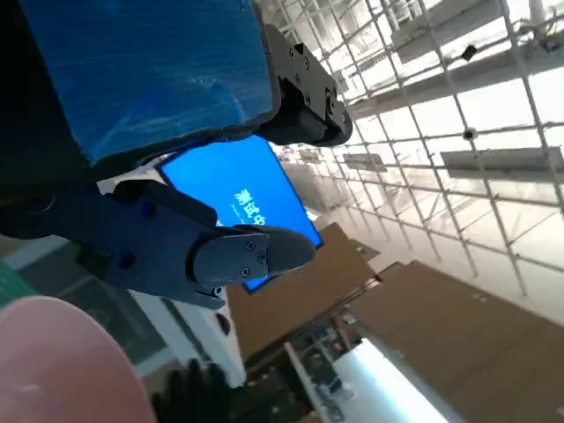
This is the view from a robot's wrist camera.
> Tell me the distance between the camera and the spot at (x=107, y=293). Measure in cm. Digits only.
125
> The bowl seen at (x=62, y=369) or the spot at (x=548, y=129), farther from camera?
spot at (x=548, y=129)
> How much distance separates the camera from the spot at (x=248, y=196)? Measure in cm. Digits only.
113
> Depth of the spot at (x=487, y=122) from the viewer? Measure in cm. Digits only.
265
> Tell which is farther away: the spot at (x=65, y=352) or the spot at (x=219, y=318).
spot at (x=219, y=318)
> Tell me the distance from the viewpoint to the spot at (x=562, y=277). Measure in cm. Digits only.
265
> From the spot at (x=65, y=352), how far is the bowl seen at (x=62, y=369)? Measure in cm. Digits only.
2
